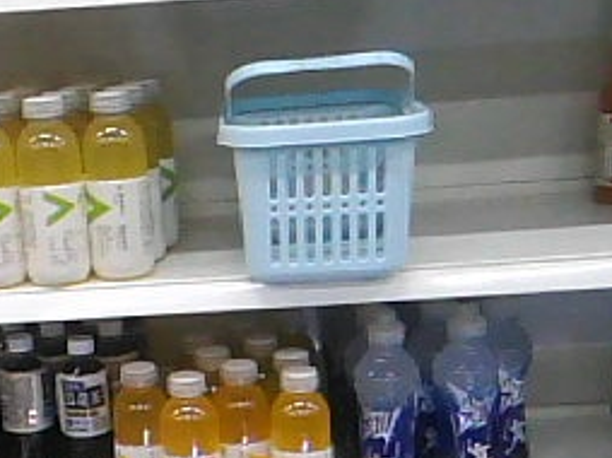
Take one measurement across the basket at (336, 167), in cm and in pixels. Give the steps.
Actual size ≈ 16.4 cm
Edge pixels: (235, 176), (413, 161)
Size in pixels = sqrt((413 - 235)^2 + (176 - 161)^2) = 179 px
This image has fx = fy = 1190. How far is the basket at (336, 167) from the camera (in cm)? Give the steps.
Distance from the camera = focal length * actual size / size in pixels = 1190 * 16.4 / 179 = 109.0 cm
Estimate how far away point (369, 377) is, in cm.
128.8
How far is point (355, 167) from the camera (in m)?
1.099
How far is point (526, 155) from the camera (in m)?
1.468
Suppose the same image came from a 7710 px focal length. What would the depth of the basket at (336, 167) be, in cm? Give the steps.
Distance from the camera = focal length * actual size / size in pixels = 7710 * 16.4 / 179 = 706.4 cm
